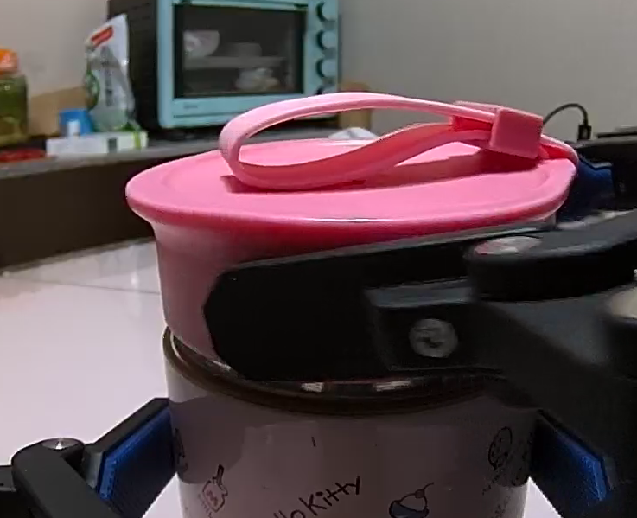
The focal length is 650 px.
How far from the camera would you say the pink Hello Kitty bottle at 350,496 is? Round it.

10 centimetres

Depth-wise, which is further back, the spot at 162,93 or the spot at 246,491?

the spot at 162,93

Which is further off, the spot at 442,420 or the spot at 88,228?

the spot at 88,228

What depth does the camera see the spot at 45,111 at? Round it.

114 centimetres

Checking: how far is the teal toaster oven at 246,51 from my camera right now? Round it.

124 centimetres

